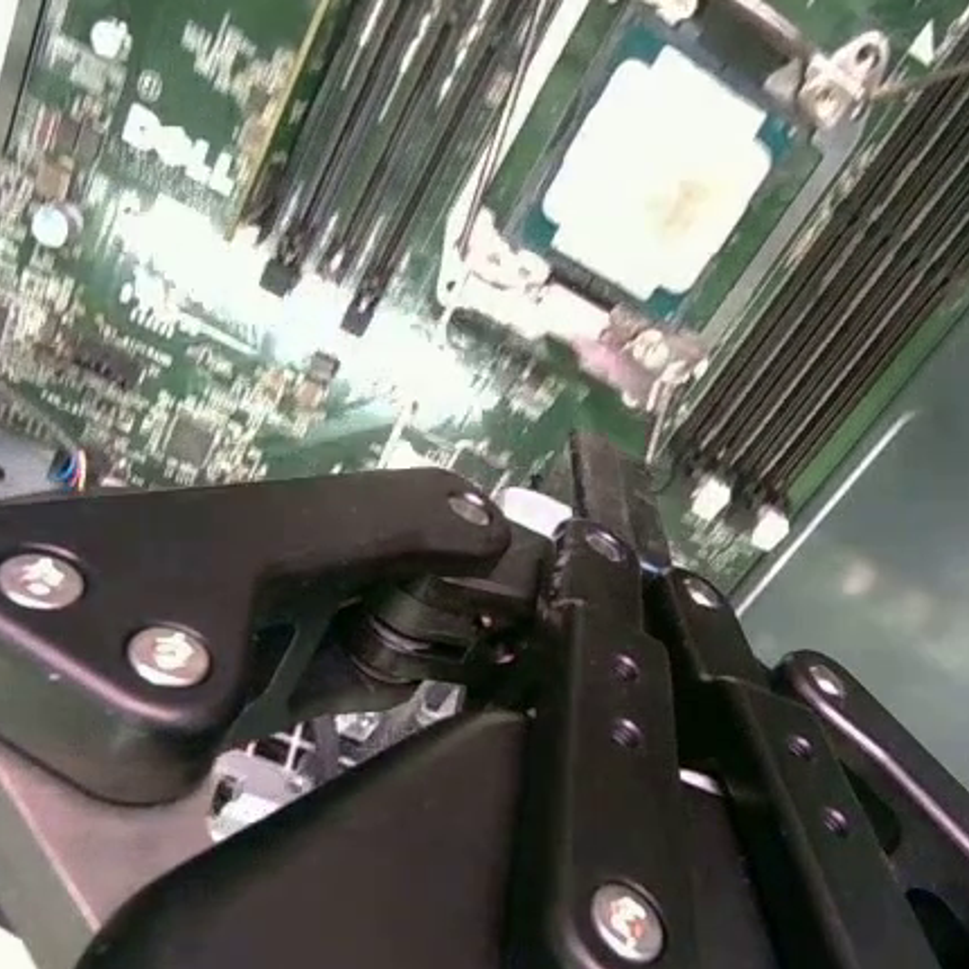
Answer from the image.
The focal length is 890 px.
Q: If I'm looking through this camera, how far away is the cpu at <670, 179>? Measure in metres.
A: Its depth is about 0.209 metres.
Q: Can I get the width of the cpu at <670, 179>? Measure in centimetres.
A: Maybe 4.4 centimetres.
